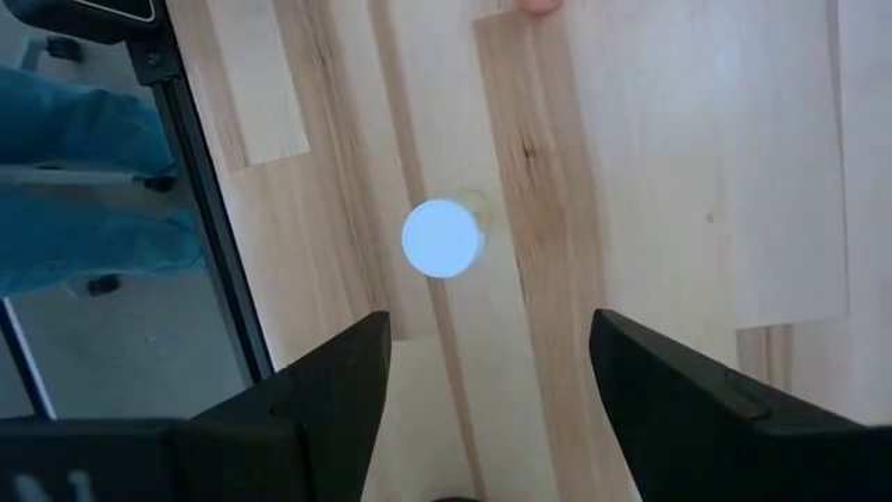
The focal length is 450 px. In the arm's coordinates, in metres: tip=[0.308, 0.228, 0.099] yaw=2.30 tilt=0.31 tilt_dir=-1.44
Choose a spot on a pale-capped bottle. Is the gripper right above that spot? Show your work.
Pale-capped bottle: pixel (445, 239)
Going straight down, the gripper lands at: (530, 253)
Offset right in the picture ≈ -0.024 m
Offset up in the picture ≈ 0.016 m
Picture right, in the arm's axes = (cos(yaw), sin(yaw)) = (cos(2.30), sin(2.30)) = (-0.666, 0.746)
Picture up, in the arm's axes = (-sin(yaw), cos(yaw)) = (-0.746, -0.666)
Move = offset right × picture right + offset up × picture up = -0.024 × (-0.666, 0.746) + 0.016 × (-0.746, -0.666) = (0.004, -0.029) m
Goal = tip + move = (0.308, 0.228) + (0.004, -0.029) = (0.312, 0.199) m
Distance to move = √(0.004² + (-0.029)²) = 0.029 m
Lined up (within 0.02 m)? 0.029 ≥ 0.02, so no
